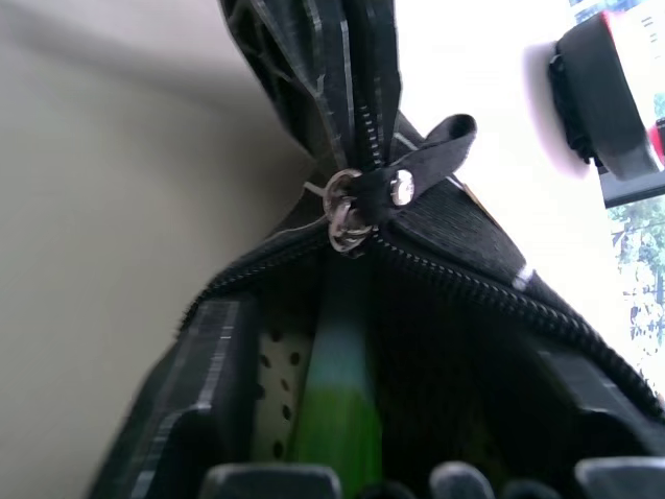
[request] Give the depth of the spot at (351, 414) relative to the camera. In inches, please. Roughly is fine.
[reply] About 3 in.
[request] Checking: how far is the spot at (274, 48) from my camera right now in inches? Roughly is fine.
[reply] About 3 in.
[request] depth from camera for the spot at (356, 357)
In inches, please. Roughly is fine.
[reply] About 3 in.
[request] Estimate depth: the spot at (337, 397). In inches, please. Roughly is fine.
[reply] About 3 in.
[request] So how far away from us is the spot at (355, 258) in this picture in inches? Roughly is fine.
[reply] About 3 in.
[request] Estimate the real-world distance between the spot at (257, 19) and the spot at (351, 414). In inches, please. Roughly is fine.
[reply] About 3 in.
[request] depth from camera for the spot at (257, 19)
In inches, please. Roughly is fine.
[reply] About 3 in.
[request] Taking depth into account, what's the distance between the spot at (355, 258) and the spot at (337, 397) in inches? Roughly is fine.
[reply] About 1 in.
